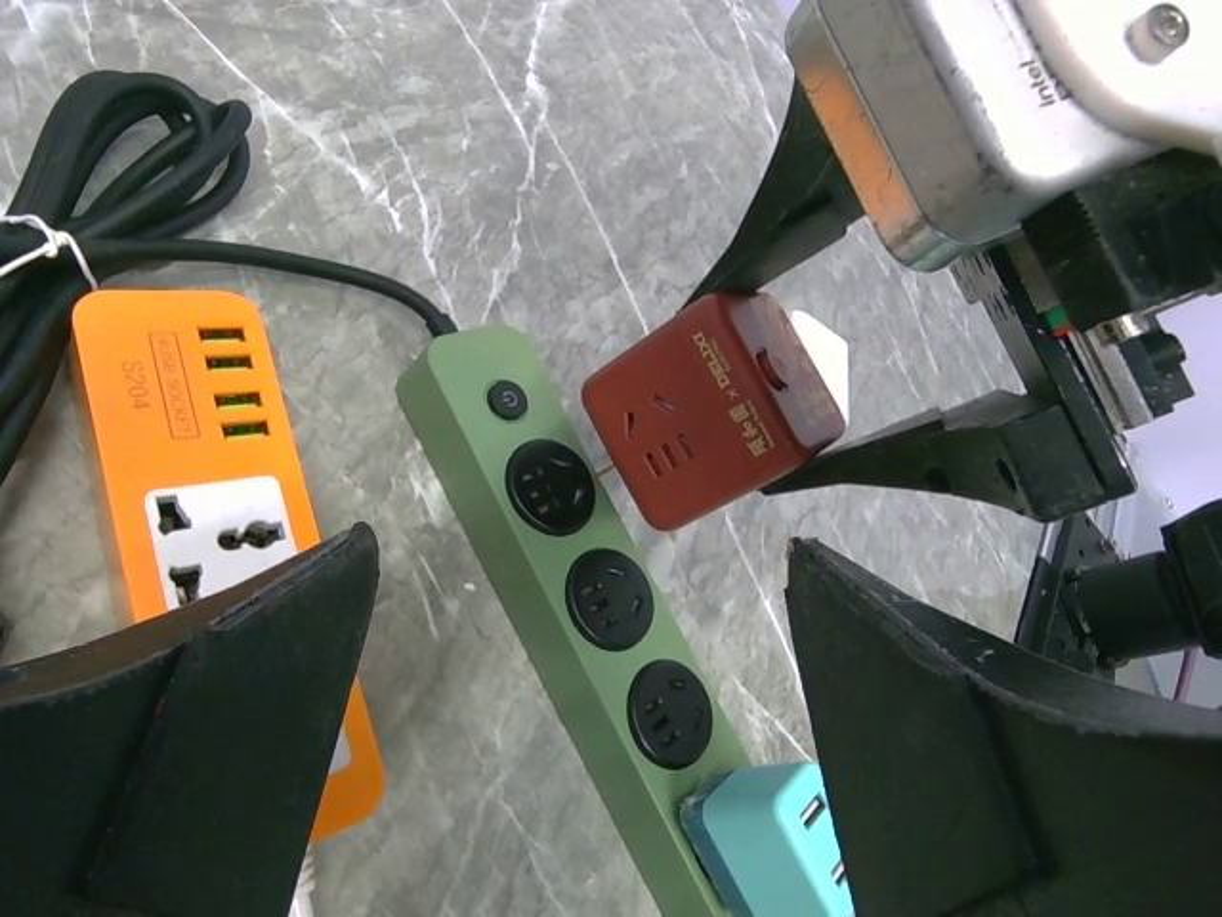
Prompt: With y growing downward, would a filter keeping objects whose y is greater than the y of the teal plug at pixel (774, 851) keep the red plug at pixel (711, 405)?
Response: no

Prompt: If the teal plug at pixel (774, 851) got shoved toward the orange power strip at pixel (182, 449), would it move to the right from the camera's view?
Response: no

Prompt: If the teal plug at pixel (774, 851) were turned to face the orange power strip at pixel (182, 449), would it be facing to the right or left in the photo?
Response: left

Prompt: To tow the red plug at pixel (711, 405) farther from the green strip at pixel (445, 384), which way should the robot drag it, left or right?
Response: right

